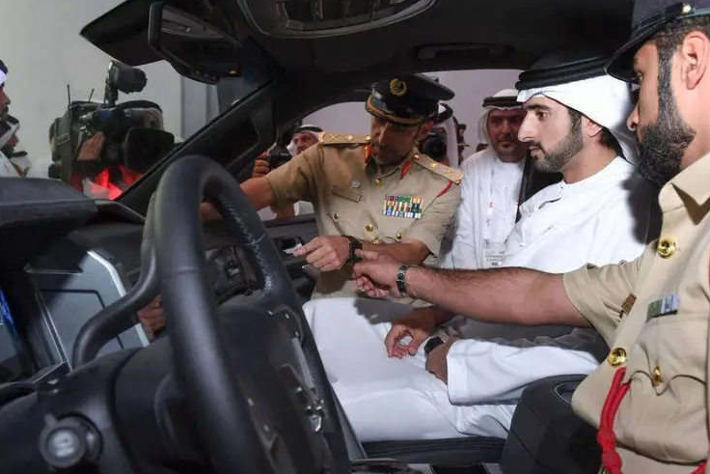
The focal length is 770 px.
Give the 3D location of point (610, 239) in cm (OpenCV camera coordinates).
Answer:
(64, 1, 193)

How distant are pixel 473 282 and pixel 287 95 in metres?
0.73

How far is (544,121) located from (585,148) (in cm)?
13

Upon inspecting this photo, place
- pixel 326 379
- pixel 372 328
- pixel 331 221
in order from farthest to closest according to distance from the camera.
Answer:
1. pixel 331 221
2. pixel 372 328
3. pixel 326 379

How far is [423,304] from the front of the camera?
2.64 metres

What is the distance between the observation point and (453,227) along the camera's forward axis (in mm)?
2971

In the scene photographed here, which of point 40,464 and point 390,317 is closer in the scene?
point 40,464

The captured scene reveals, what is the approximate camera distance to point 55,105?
390cm

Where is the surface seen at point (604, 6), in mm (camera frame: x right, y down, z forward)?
(548, -507, 1693)

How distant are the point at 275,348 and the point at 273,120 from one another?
4.38 feet

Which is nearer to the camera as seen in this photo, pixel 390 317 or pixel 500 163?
pixel 390 317

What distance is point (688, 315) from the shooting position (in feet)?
3.42

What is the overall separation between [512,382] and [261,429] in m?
1.20

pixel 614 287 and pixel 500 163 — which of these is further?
pixel 500 163

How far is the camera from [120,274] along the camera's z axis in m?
1.22

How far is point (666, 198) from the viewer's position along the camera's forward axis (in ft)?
4.01

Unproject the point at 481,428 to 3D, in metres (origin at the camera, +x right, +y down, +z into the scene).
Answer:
(0.31, 0.46, 1.87)

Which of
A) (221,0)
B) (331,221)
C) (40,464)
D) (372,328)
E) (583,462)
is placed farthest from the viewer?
(331,221)

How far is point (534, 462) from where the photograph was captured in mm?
1494

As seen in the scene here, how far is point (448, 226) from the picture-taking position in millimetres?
2864

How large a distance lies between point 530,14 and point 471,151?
5575mm

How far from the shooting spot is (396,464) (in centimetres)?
131

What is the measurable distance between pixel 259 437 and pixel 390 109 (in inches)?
81.1
